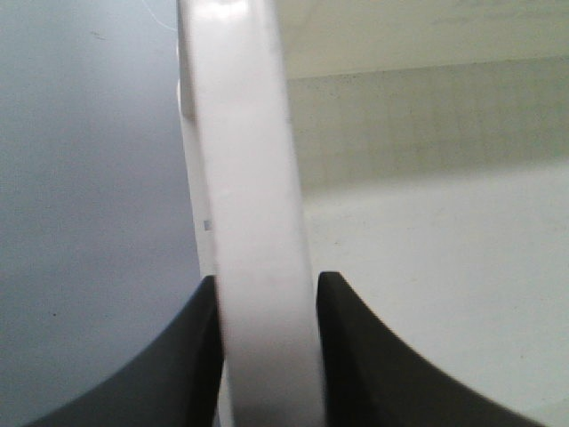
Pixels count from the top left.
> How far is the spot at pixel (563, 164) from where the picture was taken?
Around 32cm.
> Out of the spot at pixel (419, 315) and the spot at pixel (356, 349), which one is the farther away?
The spot at pixel (419, 315).
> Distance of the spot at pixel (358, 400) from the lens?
Around 8cm.
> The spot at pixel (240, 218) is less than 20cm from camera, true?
Yes.
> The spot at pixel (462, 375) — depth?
Around 29cm.
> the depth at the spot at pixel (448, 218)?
Around 31cm.
